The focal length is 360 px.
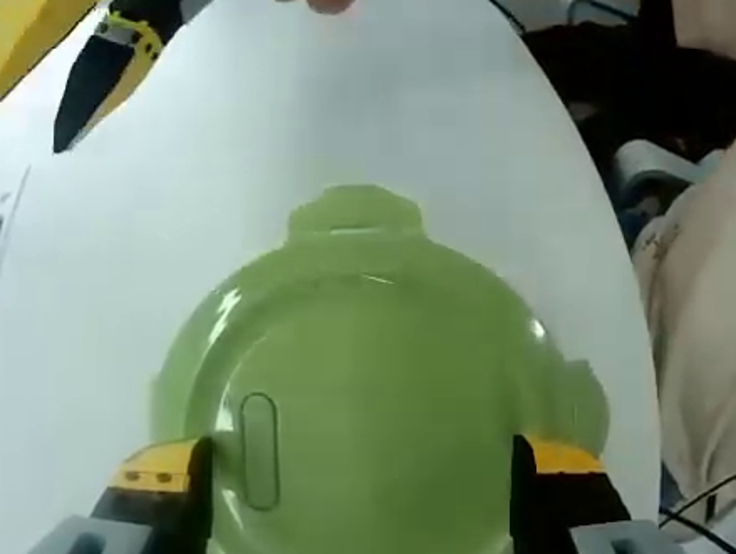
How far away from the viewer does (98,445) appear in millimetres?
165

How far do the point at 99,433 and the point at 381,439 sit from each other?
0.647 feet

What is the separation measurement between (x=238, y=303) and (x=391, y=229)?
2.56 inches

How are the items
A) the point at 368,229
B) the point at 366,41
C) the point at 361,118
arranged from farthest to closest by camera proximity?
1. the point at 366,41
2. the point at 361,118
3. the point at 368,229

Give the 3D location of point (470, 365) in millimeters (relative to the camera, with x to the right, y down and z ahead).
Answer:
(37, 31, 121)

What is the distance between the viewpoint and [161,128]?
25.4 centimetres

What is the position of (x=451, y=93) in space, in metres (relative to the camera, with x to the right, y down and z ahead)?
(0.071, -0.157, 0.267)

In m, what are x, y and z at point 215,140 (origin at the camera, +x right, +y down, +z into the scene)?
(-0.119, -0.109, 0.246)

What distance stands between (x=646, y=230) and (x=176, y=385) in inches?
19.81

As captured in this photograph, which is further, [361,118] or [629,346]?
[361,118]

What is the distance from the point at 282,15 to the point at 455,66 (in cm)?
20.6

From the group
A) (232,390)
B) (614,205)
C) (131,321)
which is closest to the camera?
(232,390)

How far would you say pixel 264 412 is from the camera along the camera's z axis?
11.6 cm

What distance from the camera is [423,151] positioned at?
24.3 cm

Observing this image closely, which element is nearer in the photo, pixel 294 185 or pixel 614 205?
pixel 294 185

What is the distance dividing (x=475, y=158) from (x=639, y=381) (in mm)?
203

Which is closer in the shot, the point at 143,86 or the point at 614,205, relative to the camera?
the point at 143,86

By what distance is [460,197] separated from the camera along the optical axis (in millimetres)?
230

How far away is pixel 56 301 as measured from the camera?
0.20 m

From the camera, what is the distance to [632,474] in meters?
0.17

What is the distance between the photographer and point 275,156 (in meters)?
0.24

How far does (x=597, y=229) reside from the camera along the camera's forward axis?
227 mm

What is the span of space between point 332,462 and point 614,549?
0.09 metres
